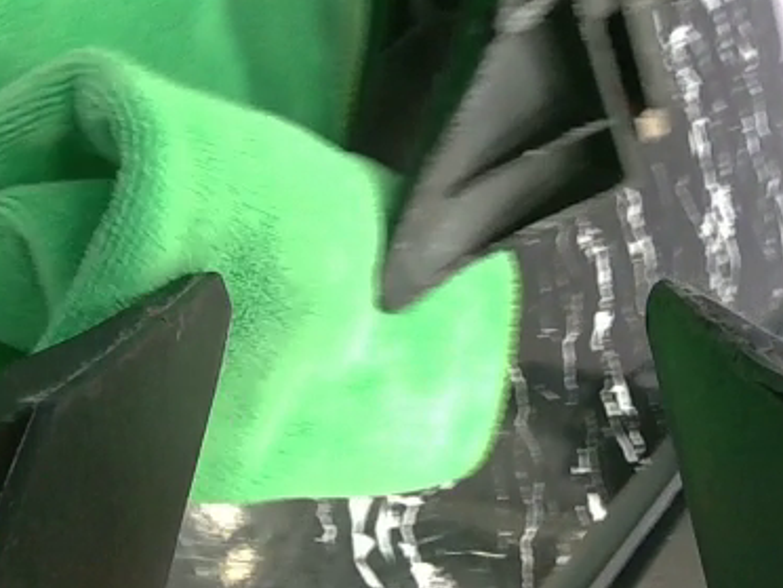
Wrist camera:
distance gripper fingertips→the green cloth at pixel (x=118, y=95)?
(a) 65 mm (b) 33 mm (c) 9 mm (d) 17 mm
(a)
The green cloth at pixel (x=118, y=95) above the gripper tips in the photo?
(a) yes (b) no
(a)
